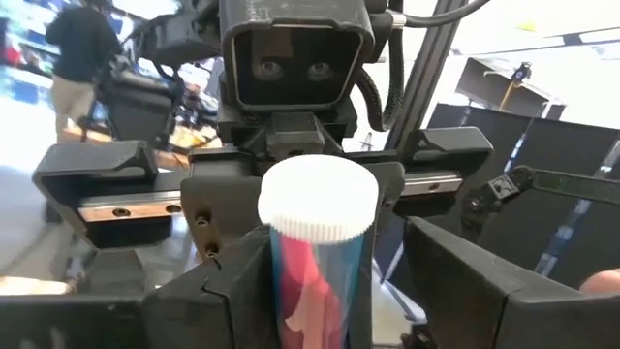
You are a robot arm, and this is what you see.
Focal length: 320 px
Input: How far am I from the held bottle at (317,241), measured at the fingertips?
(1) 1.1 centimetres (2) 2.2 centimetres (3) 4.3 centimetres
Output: 3
